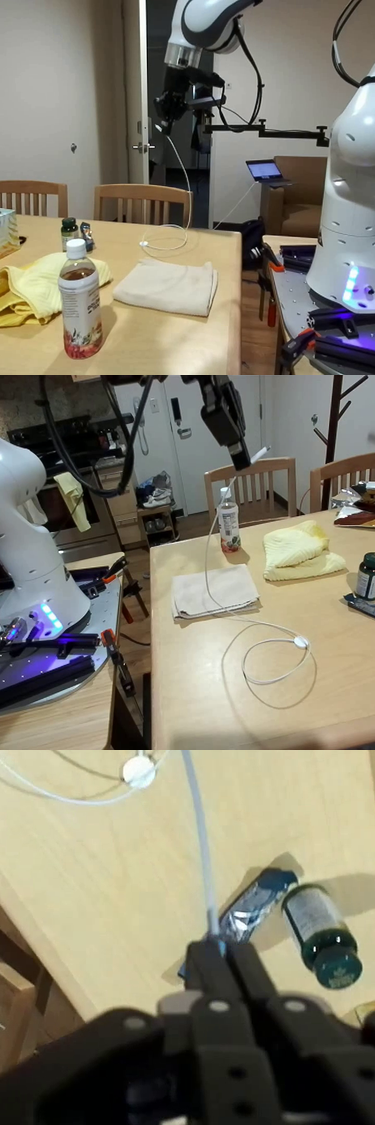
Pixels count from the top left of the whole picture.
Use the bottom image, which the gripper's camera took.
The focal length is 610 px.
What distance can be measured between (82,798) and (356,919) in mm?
313

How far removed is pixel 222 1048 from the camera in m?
0.107

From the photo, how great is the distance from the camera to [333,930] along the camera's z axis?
22.03 inches

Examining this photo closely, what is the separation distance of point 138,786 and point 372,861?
244mm

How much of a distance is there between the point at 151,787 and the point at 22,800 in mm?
114

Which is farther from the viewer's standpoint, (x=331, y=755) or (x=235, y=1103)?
(x=331, y=755)

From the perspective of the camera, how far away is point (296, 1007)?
13.2 centimetres

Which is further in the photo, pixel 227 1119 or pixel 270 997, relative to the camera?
pixel 270 997

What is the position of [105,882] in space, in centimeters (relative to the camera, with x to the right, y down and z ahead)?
(-8.0, -5.3, 58.5)

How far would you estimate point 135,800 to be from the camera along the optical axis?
53.7 cm

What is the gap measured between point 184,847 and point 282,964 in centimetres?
19.0

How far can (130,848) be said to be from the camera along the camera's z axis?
1.855 feet

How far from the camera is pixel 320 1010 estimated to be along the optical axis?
0.434ft

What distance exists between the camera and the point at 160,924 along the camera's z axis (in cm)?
62.4

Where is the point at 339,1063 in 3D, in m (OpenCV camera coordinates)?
(0.025, 0.021, 0.105)

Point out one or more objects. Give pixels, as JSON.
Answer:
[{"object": "cable", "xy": [195, 791]}]

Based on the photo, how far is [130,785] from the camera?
528 mm

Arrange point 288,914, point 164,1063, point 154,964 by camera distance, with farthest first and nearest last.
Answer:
point 154,964 > point 288,914 > point 164,1063
